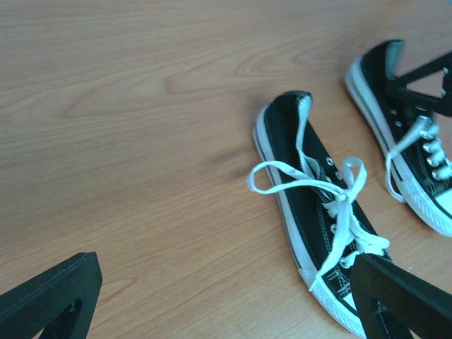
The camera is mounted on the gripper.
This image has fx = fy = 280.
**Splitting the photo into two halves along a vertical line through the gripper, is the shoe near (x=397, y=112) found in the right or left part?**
right

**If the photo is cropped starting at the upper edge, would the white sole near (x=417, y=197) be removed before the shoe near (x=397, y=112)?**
no

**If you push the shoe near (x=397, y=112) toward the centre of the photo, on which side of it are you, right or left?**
right

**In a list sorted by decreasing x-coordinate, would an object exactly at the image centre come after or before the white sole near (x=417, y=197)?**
after

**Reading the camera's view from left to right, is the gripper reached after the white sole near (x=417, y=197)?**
no

